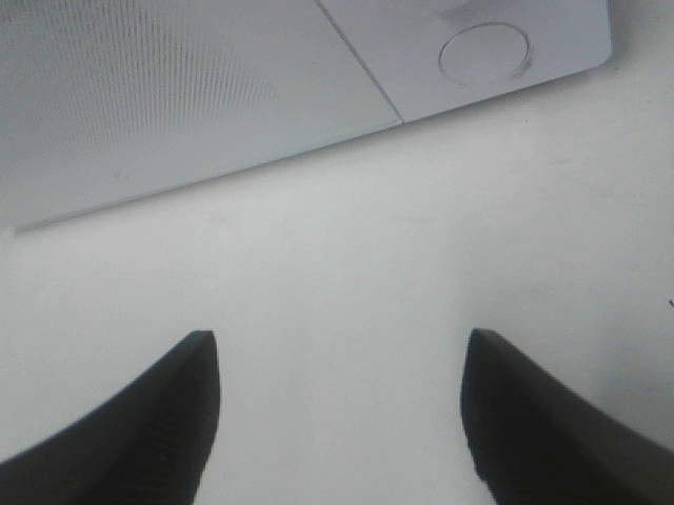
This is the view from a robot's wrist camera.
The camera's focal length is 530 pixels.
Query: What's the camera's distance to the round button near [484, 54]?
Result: 21.6 centimetres.
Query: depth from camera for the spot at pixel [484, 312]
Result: 22.1 centimetres.
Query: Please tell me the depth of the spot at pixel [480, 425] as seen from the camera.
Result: 10.9 centimetres.
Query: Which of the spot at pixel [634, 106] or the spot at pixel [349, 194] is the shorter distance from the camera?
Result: The spot at pixel [634, 106].
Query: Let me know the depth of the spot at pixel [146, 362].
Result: 29.8 centimetres.
